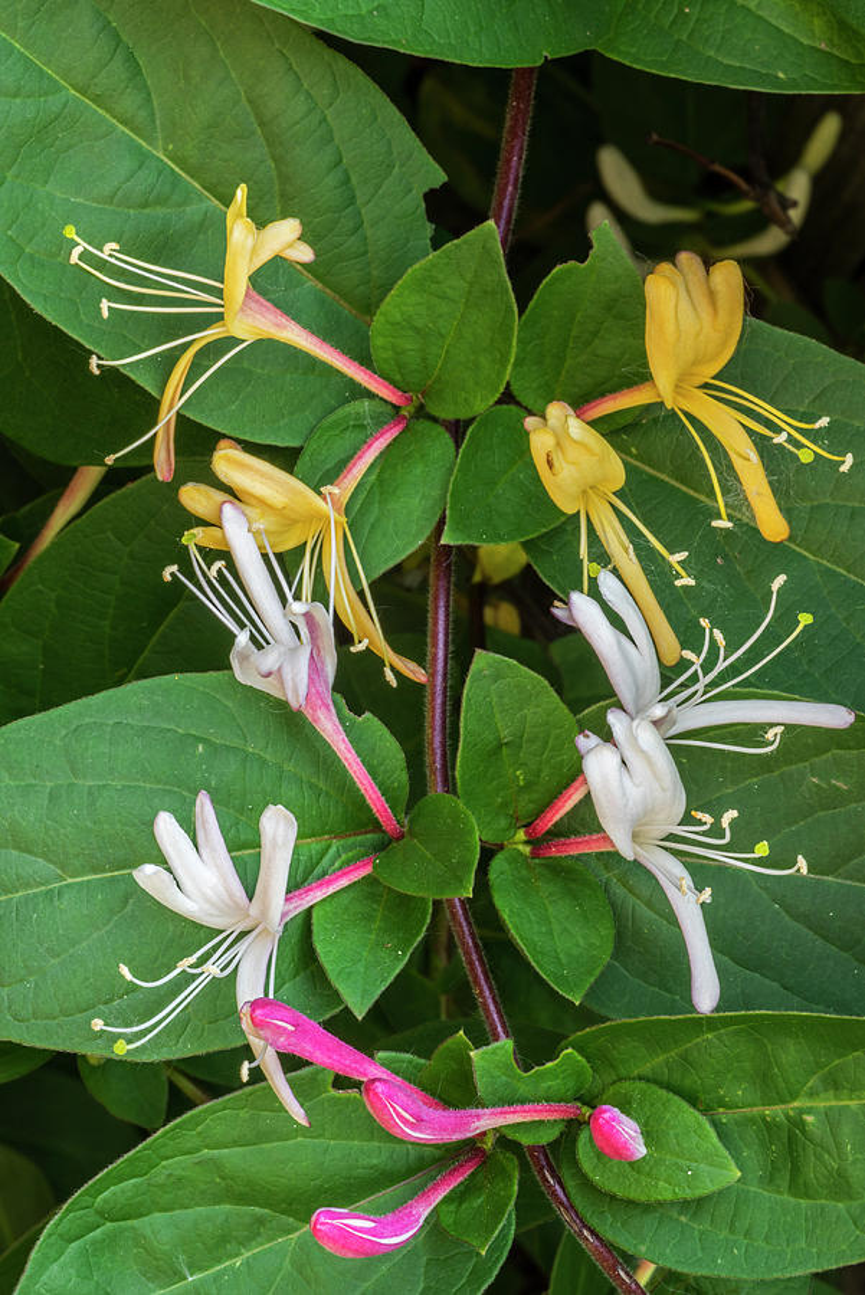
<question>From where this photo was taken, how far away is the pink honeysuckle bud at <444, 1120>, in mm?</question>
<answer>About 258 mm</answer>
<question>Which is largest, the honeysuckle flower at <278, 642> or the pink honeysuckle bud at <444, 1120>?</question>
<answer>The honeysuckle flower</answer>
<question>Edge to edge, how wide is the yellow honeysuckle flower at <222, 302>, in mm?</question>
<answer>About 38 mm</answer>
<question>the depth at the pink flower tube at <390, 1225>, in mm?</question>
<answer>About 255 mm</answer>
